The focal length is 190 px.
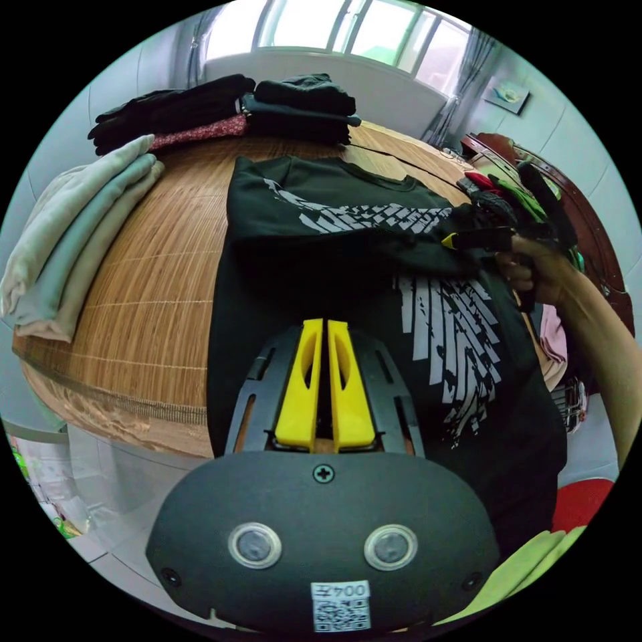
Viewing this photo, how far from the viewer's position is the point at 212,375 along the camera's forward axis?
0.15 metres

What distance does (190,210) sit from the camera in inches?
9.37

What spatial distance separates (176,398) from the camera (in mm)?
141

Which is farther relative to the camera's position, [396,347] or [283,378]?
[396,347]

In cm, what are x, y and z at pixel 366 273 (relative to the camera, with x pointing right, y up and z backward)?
(5.7, 7.0, -23.4)

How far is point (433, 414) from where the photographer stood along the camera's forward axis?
0.18m

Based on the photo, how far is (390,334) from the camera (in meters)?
0.21

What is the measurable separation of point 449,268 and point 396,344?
197 mm

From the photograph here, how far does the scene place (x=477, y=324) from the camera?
25.3 centimetres

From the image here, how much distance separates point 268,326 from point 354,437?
142 millimetres

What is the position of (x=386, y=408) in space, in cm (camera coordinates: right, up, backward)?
(2.6, -3.4, -7.1)

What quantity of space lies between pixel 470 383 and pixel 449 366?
0.161 ft

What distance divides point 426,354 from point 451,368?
1.78 inches

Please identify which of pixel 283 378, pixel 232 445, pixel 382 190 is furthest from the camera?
pixel 382 190

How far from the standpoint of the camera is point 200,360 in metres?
0.16

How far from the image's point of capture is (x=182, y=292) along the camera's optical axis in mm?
183

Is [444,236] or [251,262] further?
[444,236]

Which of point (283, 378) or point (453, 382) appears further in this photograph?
point (453, 382)

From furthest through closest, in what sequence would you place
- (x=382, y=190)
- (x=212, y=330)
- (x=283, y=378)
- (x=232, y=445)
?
1. (x=382, y=190)
2. (x=212, y=330)
3. (x=283, y=378)
4. (x=232, y=445)

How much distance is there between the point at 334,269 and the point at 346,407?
0.598ft

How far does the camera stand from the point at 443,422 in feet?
0.61

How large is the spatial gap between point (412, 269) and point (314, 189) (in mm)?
228

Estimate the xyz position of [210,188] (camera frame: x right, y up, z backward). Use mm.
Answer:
(-218, 270, -269)
